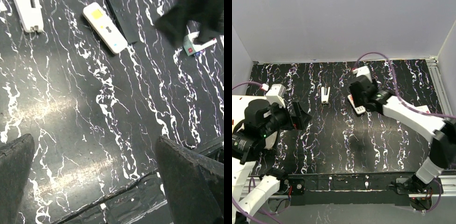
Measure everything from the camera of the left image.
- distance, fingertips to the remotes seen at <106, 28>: 40 cm
